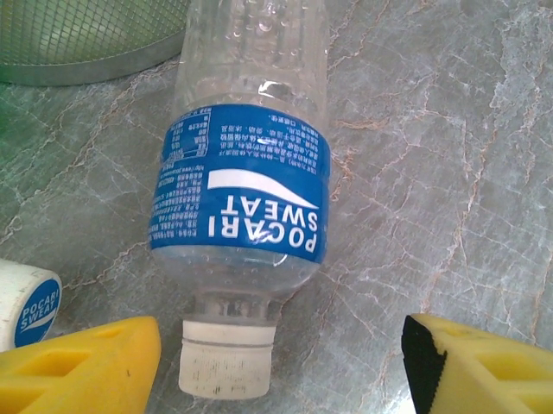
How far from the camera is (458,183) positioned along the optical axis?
0.178 meters

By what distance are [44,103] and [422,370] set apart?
0.194 metres

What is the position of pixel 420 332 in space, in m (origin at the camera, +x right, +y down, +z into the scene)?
(0.035, 0.030, 0.080)

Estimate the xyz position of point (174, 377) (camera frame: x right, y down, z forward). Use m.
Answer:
(-0.040, 0.070, 0.138)

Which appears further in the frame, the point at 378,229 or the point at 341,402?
the point at 378,229

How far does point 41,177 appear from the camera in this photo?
0.156m

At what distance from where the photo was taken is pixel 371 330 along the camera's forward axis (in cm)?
15.2

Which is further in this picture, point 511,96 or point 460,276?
point 511,96

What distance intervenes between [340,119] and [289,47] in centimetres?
7.2

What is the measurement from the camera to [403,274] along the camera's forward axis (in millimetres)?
161

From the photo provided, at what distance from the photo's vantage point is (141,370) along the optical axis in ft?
0.279

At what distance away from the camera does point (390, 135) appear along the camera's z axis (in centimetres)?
18.2

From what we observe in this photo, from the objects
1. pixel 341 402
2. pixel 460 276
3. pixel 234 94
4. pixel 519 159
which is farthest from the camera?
pixel 519 159

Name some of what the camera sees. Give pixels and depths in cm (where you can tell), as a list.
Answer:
- bin (78,39): 14.5 cm
- clear bottle (242,198)
- grey marbled table (449,172): 17.9 cm

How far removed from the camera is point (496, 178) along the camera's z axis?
0.594ft

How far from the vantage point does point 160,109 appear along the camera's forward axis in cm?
17.2

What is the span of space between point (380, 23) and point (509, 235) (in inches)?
5.57

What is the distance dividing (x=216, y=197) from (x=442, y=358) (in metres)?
0.066
